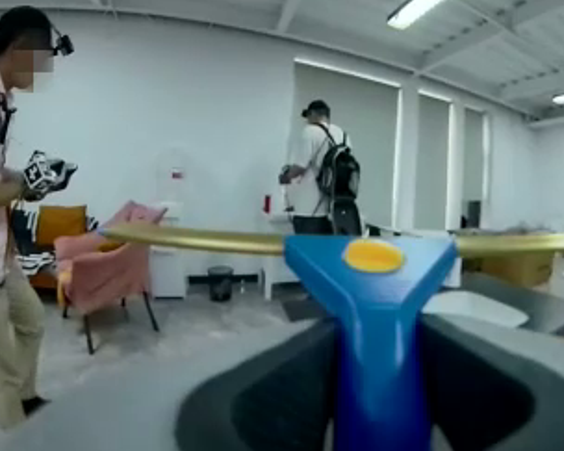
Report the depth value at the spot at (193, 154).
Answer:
approximately 2.77 meters
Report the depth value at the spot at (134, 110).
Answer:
approximately 2.59 meters
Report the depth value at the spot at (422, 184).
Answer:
approximately 3.47 meters
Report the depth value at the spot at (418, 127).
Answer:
approximately 3.34 meters
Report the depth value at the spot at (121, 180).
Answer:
approximately 2.66 meters
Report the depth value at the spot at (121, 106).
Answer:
approximately 2.55 meters
